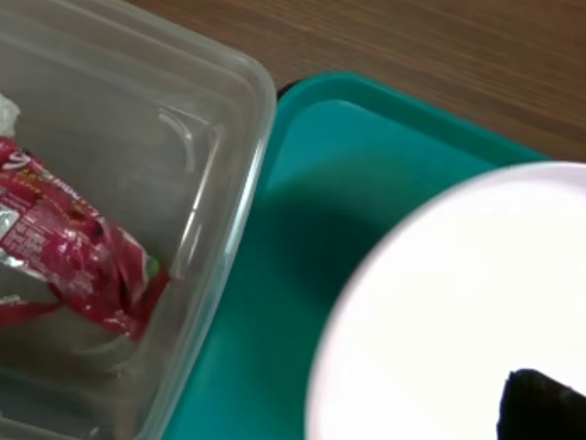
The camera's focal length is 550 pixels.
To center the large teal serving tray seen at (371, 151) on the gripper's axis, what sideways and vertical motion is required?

8.3 centimetres to the right / 5.7 centimetres down

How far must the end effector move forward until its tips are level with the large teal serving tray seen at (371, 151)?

25.6 centimetres

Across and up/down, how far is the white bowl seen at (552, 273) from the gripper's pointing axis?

13.1 centimetres to the right / 5.7 centimetres down

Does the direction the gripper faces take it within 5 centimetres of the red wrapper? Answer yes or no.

No

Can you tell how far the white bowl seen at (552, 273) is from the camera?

22.8 centimetres

